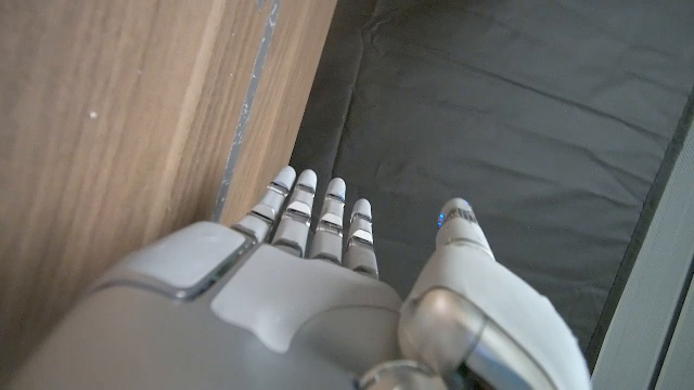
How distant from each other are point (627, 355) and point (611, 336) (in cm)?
6.7

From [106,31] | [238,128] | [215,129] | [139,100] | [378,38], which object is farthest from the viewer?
[378,38]

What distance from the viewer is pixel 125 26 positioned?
9.6 cm

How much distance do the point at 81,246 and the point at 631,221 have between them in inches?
34.35

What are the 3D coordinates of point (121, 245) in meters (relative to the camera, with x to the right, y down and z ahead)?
(-0.122, 0.021, 0.128)

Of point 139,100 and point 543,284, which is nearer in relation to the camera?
point 139,100

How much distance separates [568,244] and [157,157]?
2.414 feet

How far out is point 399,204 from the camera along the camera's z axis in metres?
0.52

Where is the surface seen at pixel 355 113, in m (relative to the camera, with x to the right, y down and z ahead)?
(0.008, -0.174, 0.502)

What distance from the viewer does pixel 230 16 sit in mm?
162

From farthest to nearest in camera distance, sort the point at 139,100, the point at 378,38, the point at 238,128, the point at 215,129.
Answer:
the point at 378,38 → the point at 238,128 → the point at 215,129 → the point at 139,100

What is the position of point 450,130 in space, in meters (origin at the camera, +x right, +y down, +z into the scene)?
(0.209, -0.143, 0.509)

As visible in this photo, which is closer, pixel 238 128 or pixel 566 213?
pixel 238 128

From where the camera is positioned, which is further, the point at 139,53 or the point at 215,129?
the point at 215,129

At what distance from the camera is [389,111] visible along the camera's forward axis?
502 mm

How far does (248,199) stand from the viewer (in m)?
0.32

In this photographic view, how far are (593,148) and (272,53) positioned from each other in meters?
0.67

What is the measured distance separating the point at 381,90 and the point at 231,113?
1.207 ft

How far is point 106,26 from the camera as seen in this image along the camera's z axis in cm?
9.0

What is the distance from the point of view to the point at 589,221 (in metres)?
0.54

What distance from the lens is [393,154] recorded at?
51.1 centimetres

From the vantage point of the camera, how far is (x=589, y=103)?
1.676 ft

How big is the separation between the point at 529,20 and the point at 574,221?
41.0cm
